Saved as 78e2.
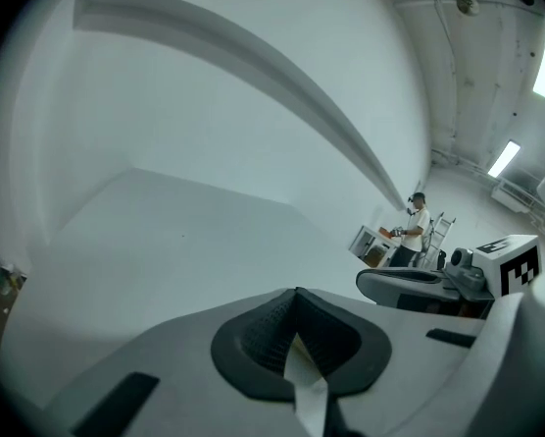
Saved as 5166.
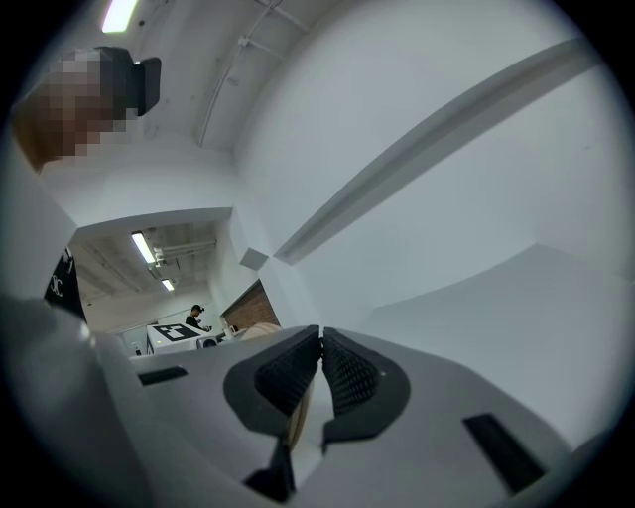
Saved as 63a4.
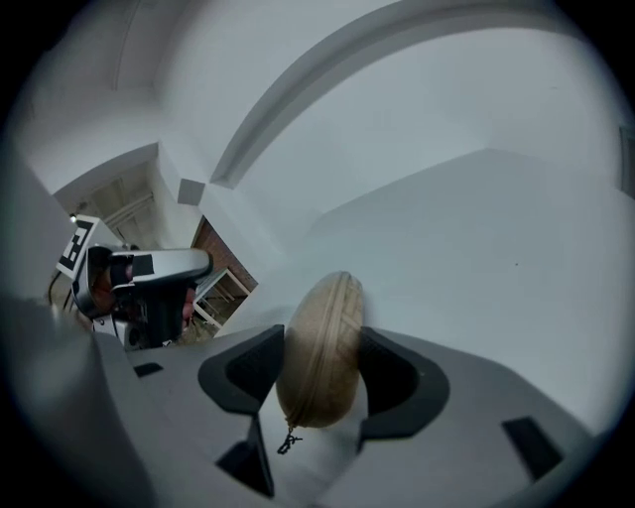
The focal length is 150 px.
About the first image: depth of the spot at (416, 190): 96 inches
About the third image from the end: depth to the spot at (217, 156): 31 inches
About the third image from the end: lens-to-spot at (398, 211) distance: 107 inches
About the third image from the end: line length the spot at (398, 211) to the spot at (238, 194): 142 inches
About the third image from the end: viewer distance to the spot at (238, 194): 36 inches
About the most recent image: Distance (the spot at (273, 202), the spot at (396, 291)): 45 inches
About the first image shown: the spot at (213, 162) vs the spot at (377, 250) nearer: The spot at (213, 162)
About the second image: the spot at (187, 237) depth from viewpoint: 121 inches
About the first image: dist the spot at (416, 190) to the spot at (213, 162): 156 inches
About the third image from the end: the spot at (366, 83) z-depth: 29 inches
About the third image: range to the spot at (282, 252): 59 inches
